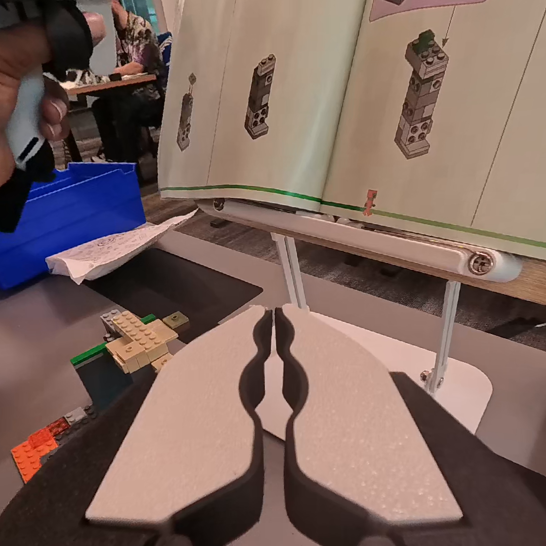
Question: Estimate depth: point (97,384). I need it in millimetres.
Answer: 327 mm

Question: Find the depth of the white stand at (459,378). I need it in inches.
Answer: 13.7 in

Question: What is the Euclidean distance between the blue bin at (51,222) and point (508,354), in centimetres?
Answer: 62.1 cm

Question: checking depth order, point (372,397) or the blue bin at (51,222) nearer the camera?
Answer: point (372,397)

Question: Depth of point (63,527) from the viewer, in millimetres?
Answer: 57 mm

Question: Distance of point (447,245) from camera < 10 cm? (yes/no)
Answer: no

